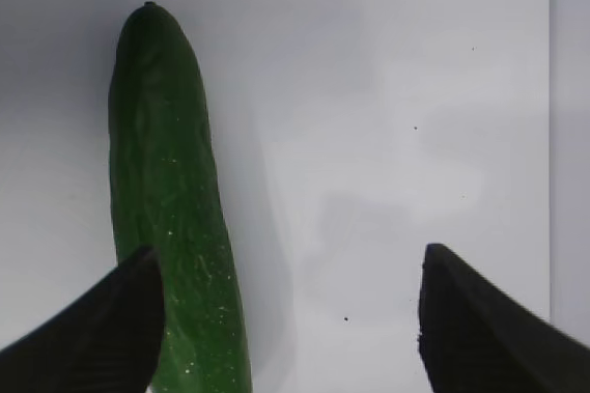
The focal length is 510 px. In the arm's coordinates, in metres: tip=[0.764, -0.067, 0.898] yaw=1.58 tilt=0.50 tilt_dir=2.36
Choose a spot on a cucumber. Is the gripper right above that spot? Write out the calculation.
Cucumber: pixel (174, 234)
Where the gripper would land: (224, 232)
Error right in the image: about -0.017 m
Error up in the image: about 0.001 m
Image right, in the arm's axes = (cos(yaw), sin(yaw)) = (cos(1.58), sin(1.58)) = (-0.009, 1.000)
Image up, in the arm's axes = (-sin(yaw), cos(yaw)) = (-1.000, -0.009)
Move = error right * image right + error up * image up = -0.017 * (-0.009, 1.000) + 0.001 * (-1.000, -0.009) = (-0.001, -0.017) m
Target = tip + move = (0.764, -0.067) + (-0.001, -0.017) = (0.763, -0.084) m
Distance to move = sqrt((-0.001)^2 + (-0.017)^2) = 0.017 m
Lined up (within 0.02 m)? 0.017 < 0.02, so yes
